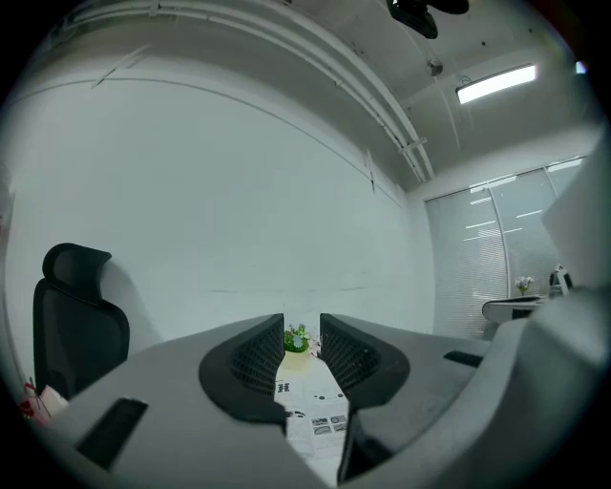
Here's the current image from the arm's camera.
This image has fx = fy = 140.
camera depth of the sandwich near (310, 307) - Not in view
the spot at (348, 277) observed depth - 37 in
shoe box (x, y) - No shoe box visible
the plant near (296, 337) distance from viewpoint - 20 in
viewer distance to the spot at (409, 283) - 66 in
